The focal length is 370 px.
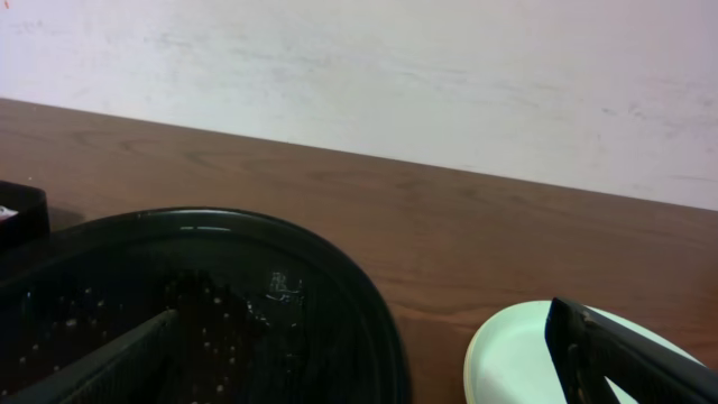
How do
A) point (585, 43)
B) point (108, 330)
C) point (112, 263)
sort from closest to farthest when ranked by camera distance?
point (108, 330)
point (112, 263)
point (585, 43)

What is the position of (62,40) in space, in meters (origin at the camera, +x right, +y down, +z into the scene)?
(-0.497, -0.270, 0.611)

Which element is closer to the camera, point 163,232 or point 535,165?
point 163,232

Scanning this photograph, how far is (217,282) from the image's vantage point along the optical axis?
0.329 meters

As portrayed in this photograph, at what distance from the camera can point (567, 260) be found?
0.419m

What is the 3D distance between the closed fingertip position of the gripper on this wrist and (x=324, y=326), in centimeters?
21.6

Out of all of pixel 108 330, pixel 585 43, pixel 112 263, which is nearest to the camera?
pixel 108 330

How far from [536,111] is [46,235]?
632mm

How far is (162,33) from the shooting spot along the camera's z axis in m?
0.579

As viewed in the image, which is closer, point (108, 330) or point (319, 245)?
point (108, 330)

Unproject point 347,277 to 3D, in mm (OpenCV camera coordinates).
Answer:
(-8, 71, 336)

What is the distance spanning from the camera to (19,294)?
29.5cm

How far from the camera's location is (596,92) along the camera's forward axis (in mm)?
528

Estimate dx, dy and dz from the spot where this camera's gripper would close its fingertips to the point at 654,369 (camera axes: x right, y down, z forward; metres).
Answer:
(0.051, -0.006, -0.033)

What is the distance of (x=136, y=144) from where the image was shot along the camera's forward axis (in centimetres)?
56.9

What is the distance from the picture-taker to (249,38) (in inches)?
22.22

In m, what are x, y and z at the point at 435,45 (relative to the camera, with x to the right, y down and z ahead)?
(0.117, -0.227, 0.532)

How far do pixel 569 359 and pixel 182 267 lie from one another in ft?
1.093

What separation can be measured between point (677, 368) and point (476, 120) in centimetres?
55.4

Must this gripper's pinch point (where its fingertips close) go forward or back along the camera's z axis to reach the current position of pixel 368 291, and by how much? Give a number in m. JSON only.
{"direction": "forward", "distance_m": 0.225}

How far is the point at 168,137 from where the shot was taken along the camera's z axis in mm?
603

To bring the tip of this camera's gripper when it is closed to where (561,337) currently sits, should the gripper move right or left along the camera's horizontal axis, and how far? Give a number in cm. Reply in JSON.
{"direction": "right", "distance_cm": 5.1}

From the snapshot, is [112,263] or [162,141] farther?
[162,141]

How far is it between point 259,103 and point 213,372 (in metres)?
0.460

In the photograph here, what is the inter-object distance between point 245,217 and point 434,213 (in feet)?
0.784

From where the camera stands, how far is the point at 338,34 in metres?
0.543

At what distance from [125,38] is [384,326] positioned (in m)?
0.622
